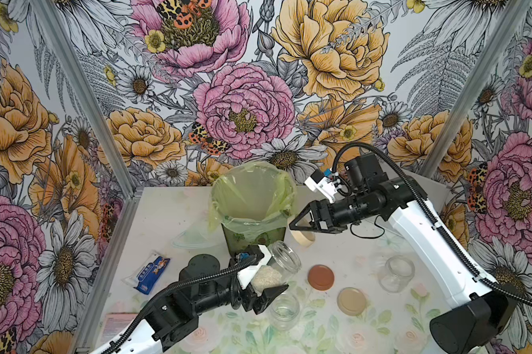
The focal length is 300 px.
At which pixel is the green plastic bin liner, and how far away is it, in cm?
(254, 200), 93.8 cm
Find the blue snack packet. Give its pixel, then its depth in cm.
(146, 275), 95.1 cm
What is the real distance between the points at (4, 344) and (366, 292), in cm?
93.2
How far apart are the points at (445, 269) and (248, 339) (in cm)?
56.9
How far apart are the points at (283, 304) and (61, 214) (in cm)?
69.0
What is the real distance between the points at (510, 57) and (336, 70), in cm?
45.9
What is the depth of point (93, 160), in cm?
102.1
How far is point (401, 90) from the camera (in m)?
0.96
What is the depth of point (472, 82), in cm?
92.2
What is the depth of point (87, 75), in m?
0.92
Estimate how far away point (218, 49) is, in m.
0.87
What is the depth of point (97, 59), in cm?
88.5
